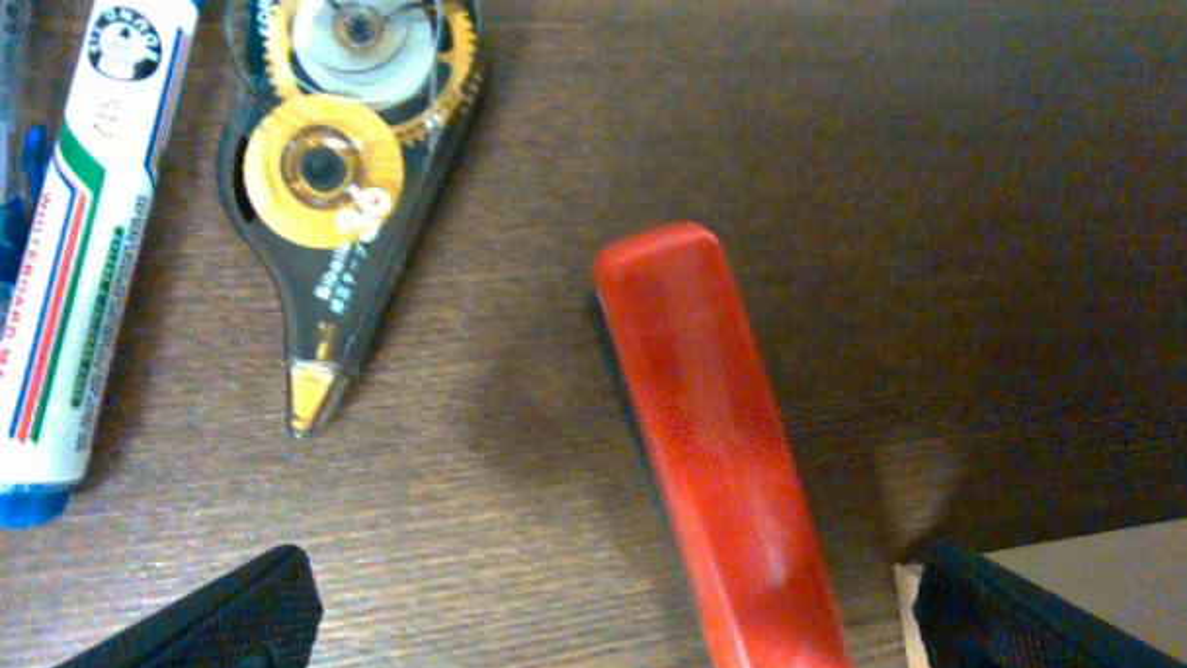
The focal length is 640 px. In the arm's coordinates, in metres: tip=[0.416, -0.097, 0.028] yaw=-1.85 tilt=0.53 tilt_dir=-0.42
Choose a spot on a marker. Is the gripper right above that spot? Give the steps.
Marker: pixel (92, 204)
Where the gripper would land: (605, 523)
Error right in the picture ≈ -0.096 m
Error up in the picture ≈ 0.061 m
Picture right, in the arm's axes = (cos(yaw), sin(yaw)) = (cos(-1.85), sin(-1.85)) = (-0.276, -0.961)
Picture up, in the arm's axes = (-sin(yaw), cos(yaw)) = (0.961, -0.276)
Move = error right × picture right + error up × picture up = -0.096 × (-0.276, -0.961) + 0.061 × (0.961, -0.276) = (0.085, 0.075) m
New position = tip + move = (0.416, -0.097) + (0.085, 0.075) = (0.501, -0.022) m
Distance to move = √(0.085² + 0.075²) = 0.113 m
Lined up (within 0.02 m)? 0.113 ≥ 0.02, so no
